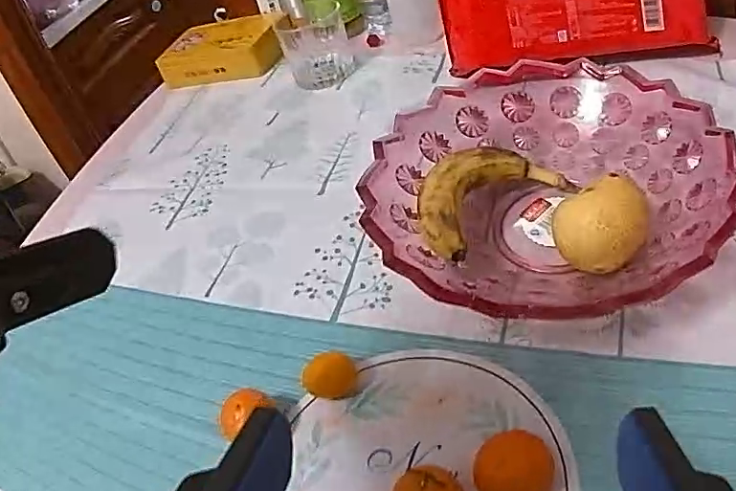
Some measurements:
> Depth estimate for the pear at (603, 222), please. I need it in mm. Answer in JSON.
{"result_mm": 371}
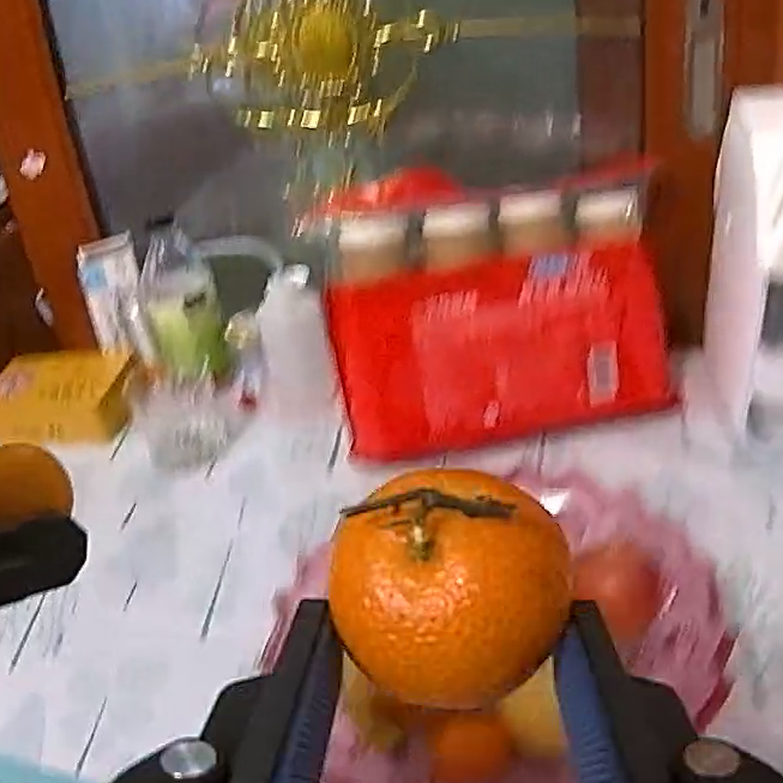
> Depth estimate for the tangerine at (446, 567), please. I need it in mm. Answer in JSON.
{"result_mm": 105}
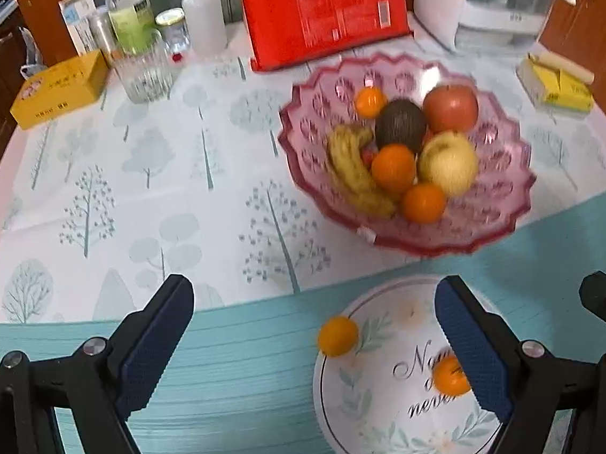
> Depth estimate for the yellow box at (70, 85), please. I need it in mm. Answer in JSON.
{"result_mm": 404}
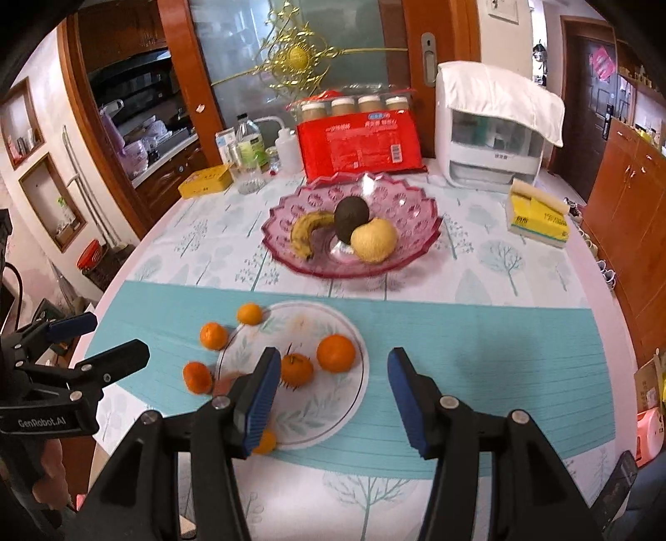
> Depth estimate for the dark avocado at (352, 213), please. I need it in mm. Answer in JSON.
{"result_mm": 390}
